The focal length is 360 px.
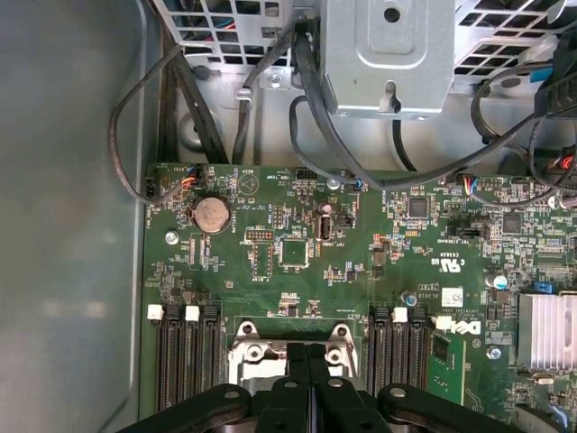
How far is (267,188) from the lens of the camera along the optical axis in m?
0.21

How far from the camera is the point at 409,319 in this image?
0.20 meters

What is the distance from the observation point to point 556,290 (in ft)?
0.70

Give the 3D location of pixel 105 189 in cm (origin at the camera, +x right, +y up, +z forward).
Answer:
(-8.6, 1.5, 16.9)

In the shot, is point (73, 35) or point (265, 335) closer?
point (73, 35)

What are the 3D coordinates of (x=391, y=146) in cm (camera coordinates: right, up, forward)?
(6.7, 4.7, 22.6)

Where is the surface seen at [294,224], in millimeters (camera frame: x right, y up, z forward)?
(5, -2, 212)

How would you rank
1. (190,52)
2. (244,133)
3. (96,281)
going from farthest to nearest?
(244,133) → (190,52) → (96,281)

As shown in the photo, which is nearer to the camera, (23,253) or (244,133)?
(23,253)

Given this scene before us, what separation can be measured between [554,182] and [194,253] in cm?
21.7

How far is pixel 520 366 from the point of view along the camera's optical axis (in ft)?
0.70

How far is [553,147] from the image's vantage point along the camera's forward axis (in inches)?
8.97

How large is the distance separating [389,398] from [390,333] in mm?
110

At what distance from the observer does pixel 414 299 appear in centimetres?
20.5

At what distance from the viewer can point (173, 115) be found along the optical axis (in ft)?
0.74

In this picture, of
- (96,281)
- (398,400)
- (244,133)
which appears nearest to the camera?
(398,400)

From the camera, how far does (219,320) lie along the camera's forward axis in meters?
0.21

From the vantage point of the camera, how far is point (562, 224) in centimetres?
21.6

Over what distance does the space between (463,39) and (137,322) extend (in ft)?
0.77

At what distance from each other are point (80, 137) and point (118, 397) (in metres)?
0.13

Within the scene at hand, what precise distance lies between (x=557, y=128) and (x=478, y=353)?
15.0 centimetres

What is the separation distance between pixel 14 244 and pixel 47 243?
16mm
